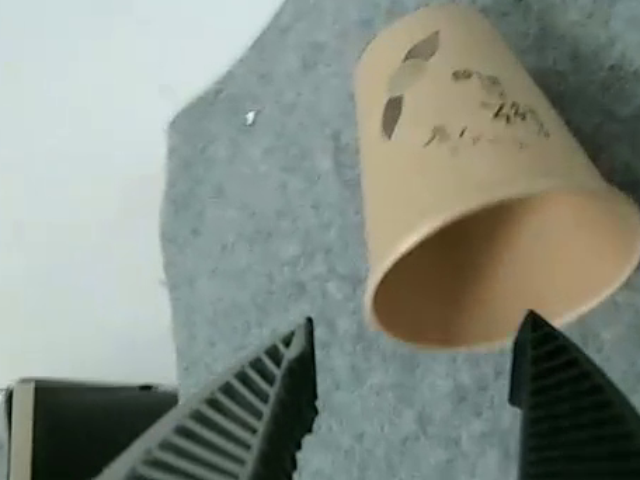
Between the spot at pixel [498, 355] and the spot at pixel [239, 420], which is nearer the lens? the spot at pixel [239, 420]
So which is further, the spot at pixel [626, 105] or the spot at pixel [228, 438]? the spot at pixel [626, 105]
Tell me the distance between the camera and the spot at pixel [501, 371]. 0.219 metres
